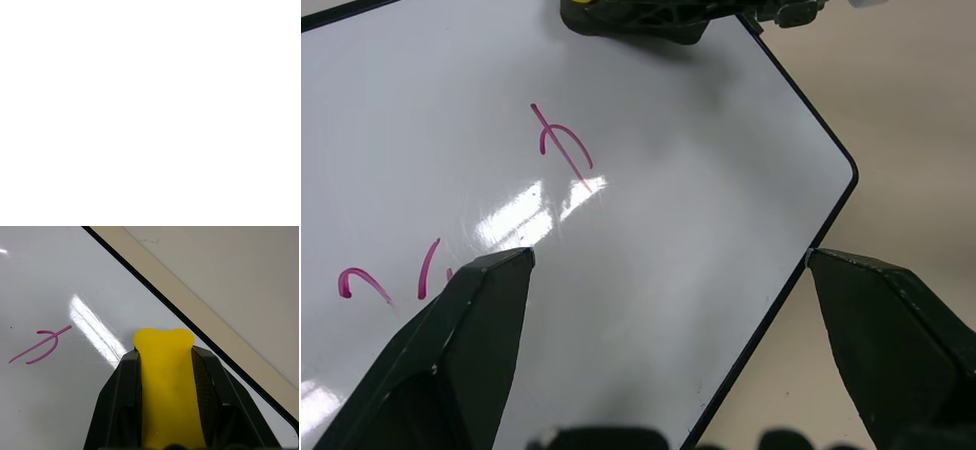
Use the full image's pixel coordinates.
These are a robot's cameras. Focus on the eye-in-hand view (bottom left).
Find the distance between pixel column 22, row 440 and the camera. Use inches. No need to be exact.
Roughly 4 in.
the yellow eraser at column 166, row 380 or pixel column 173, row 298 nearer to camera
The yellow eraser at column 166, row 380.
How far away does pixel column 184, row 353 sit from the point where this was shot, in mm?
Close to 96 mm.
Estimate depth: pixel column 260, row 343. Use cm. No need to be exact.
About 13 cm from the camera.
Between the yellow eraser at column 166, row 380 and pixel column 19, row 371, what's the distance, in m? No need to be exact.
0.09 m or so.
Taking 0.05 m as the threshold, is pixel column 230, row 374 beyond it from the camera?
yes
